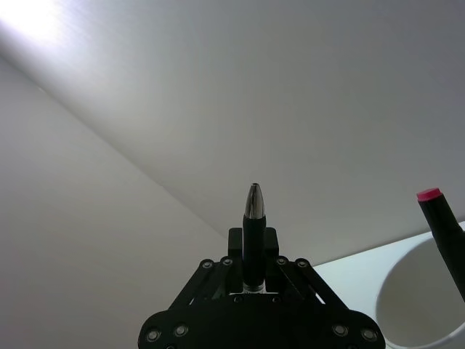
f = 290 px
The estimated width of the black pen seen at <251, 232> is 12 millimetres.
Along its longest axis, the black pen seen at <251, 232> measures 54 millimetres.
The depth of the black pen seen at <251, 232> is 148 millimetres.
